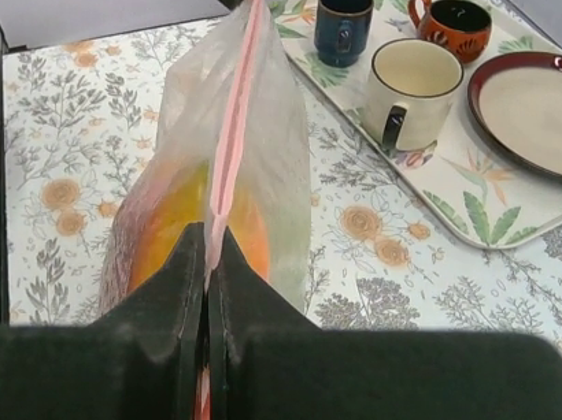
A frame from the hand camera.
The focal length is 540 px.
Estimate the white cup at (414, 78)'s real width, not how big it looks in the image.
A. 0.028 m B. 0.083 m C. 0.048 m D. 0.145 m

B. 0.083 m

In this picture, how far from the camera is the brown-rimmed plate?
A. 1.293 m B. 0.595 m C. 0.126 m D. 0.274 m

B. 0.595 m

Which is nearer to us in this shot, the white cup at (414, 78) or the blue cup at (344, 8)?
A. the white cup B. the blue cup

A. the white cup

